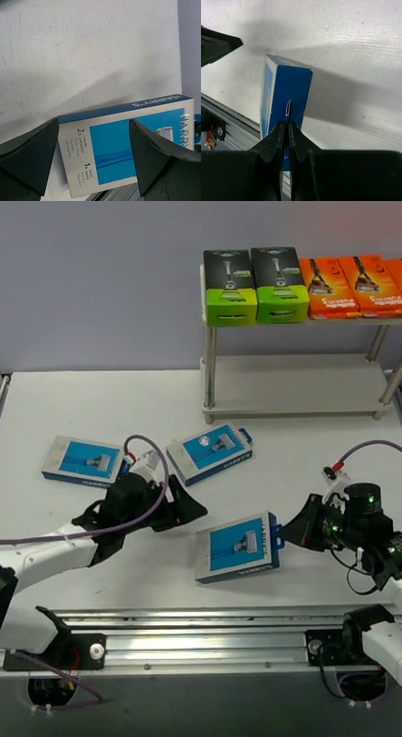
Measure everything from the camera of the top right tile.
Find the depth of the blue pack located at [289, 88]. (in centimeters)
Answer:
14.9 cm.
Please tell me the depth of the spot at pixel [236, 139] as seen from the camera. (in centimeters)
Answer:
Roughly 46.1 cm from the viewpoint.
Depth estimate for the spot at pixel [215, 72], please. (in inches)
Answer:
Its depth is about 19.4 in.
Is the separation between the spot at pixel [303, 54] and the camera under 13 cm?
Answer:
No.
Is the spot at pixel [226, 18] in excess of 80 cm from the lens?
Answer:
No.
